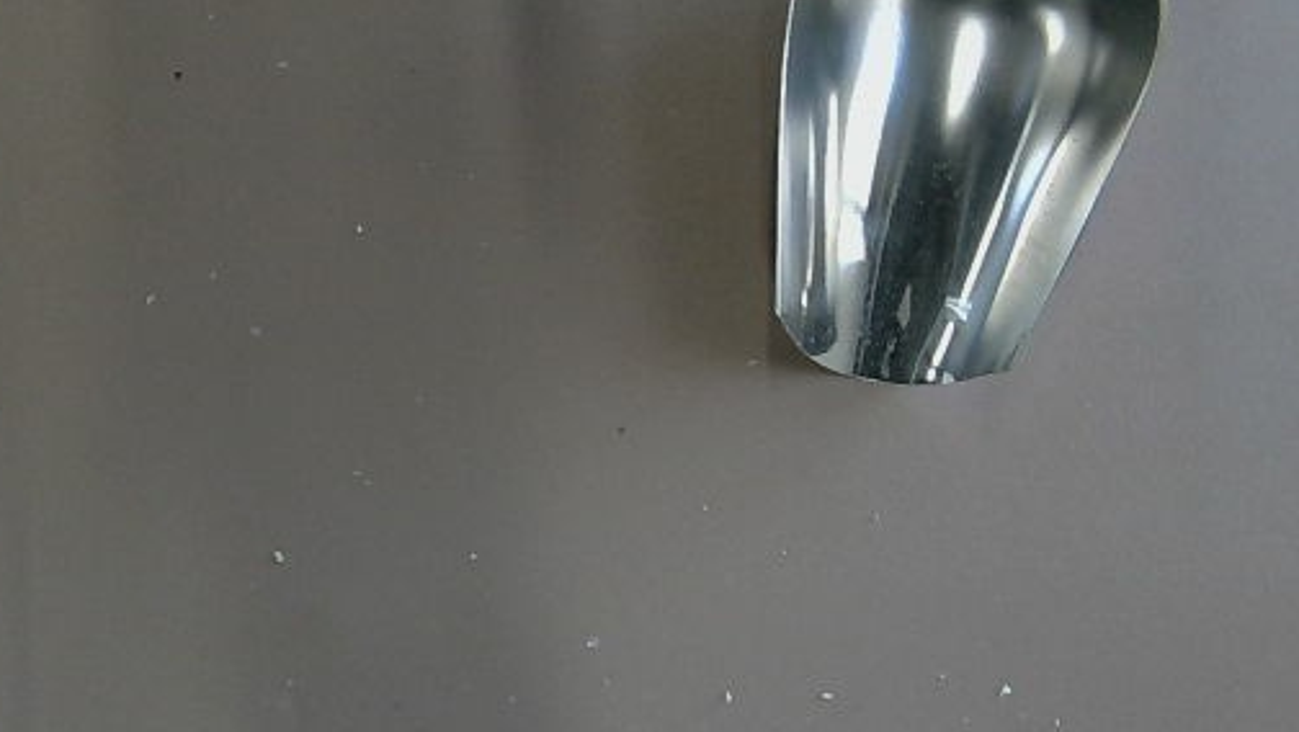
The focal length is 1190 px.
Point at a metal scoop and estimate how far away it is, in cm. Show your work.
Location: (972, 21)
Opposite edges: (792, 12), (1148, 72)
Size in the image = √((1148 − 792)² + (72 − 12)²) = 361 px
Actual size ≈ 9.5 cm
Distance = focal length × actual size / size in the image = 1190 × 9.5 / 361 = 31.3 cm
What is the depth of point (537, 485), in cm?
35.0
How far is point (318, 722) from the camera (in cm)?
35.0
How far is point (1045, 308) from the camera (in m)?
0.327
